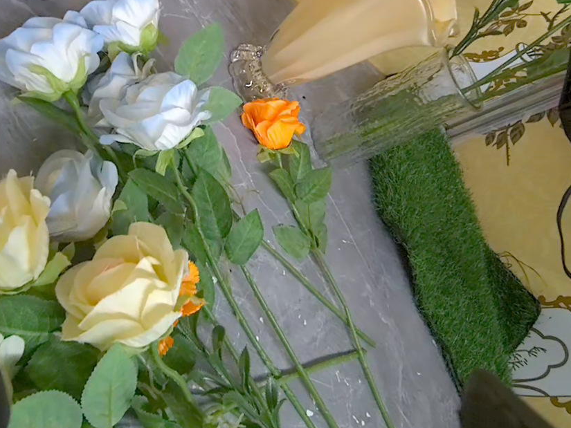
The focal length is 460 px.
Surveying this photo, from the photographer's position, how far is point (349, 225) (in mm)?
638

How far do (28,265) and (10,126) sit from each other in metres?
0.142

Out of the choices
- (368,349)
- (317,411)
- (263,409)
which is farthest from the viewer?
(368,349)

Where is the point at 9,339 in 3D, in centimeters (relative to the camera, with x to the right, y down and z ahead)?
(-15.7, 6.5, 25.8)

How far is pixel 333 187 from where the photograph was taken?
2.080 feet

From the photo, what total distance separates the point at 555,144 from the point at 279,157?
0.640m

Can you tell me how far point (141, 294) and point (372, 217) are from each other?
0.468 meters

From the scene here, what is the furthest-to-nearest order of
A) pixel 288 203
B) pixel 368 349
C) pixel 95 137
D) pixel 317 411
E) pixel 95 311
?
pixel 368 349 > pixel 288 203 > pixel 317 411 > pixel 95 137 > pixel 95 311

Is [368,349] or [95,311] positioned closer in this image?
[95,311]

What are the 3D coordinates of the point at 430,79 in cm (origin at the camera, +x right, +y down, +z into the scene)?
(16.0, -14.4, 52.8)

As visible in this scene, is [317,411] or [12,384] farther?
[317,411]

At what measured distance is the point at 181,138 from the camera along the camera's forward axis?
0.362 m

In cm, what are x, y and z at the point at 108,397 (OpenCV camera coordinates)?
(-10.5, 9.9, 27.9)

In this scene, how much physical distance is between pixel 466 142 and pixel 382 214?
46.6 cm

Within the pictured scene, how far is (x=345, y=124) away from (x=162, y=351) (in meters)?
0.382

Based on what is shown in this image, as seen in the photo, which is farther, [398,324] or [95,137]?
[398,324]

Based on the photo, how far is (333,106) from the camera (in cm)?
63.5

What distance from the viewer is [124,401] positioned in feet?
0.954

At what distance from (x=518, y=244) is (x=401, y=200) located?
36.1cm

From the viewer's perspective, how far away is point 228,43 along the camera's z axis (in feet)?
1.813

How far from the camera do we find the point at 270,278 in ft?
1.651

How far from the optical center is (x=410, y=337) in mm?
676

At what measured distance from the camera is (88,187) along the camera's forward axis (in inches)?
11.97
